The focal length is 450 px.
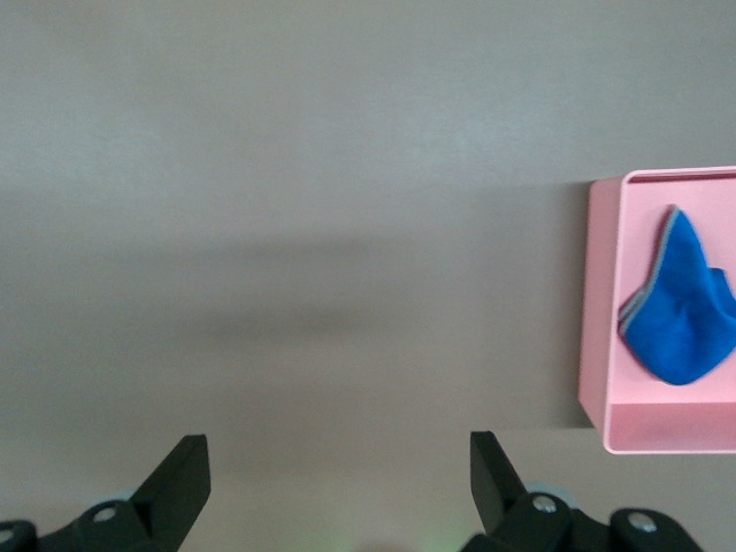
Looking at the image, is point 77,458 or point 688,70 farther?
point 77,458

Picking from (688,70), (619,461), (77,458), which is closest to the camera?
(688,70)

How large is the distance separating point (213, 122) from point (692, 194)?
605 millimetres

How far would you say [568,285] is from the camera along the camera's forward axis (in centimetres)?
57.8

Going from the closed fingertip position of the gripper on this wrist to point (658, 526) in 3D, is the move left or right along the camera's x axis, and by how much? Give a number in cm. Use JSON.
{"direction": "right", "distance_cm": 7.1}

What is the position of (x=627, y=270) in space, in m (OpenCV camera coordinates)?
(0.330, -0.009, 0.568)

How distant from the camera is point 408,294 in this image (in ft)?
1.94

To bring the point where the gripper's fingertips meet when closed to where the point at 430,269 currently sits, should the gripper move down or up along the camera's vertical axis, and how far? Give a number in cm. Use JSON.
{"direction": "up", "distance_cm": 7.0}

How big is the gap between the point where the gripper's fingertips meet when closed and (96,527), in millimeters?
82

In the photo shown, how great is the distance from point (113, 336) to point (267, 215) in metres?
0.29

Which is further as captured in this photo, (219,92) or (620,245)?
(219,92)

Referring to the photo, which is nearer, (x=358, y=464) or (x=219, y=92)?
(x=219, y=92)

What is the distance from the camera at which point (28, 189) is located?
595mm

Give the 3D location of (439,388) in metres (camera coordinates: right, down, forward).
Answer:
(0.096, 0.153, 0.618)

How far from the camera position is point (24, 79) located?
1.857ft

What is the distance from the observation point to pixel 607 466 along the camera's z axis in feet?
2.06

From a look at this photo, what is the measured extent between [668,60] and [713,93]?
0.220 feet

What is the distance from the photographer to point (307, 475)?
66.1 cm

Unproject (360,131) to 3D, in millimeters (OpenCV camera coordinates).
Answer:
(-13, -182, 553)

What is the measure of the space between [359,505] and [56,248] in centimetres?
56.9

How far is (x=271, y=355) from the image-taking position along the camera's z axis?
0.62 m

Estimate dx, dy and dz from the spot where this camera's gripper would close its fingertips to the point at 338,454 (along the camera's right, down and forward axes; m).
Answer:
(-0.036, 0.200, 0.487)

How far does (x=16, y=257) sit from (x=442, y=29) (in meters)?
0.65

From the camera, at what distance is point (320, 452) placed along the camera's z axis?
2.138 feet

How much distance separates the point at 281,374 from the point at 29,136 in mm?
459

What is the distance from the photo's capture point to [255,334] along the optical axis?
2.025 feet

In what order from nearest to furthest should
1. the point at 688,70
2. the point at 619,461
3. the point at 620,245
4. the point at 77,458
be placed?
the point at 620,245 → the point at 688,70 → the point at 619,461 → the point at 77,458
